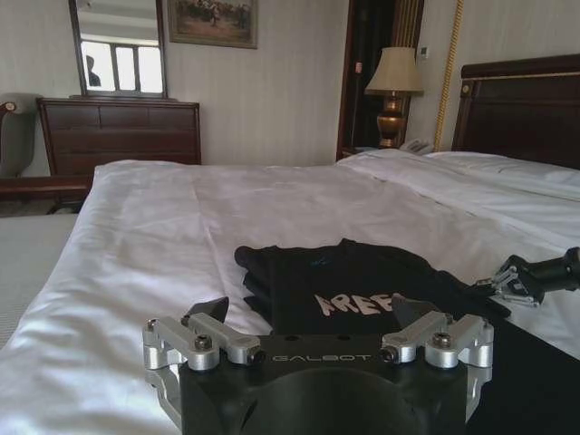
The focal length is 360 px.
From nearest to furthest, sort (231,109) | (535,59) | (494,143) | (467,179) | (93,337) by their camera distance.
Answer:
(93,337) → (467,179) → (535,59) → (494,143) → (231,109)

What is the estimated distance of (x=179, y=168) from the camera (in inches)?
60.24

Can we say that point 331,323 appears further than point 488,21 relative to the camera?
No

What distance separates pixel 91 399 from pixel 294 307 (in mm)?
273

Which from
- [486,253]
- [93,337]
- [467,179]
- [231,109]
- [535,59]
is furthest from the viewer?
[231,109]

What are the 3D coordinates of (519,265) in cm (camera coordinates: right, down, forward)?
(36.8, 6.9, 57.4)

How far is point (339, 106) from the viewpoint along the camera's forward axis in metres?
3.93

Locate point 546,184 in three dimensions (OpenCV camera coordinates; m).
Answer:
(0.846, -0.126, 1.178)

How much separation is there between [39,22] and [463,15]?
3.16 m

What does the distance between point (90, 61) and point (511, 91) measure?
3.15 meters

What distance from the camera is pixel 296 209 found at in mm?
1052

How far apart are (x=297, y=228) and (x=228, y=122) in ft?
9.62

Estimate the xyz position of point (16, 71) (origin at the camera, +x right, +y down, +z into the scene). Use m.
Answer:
(-2.215, -1.217, 2.853)

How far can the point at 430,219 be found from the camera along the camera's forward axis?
105.8 cm

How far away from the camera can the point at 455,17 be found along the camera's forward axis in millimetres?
2367

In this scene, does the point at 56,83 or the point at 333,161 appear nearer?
the point at 56,83

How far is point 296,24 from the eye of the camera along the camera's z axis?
350.7 cm

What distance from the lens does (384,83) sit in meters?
2.54

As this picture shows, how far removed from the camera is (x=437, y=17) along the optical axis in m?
2.52

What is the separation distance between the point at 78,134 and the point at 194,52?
128.2cm

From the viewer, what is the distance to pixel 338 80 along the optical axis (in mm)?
3840

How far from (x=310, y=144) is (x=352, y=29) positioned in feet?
3.99

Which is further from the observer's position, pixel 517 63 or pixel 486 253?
pixel 517 63
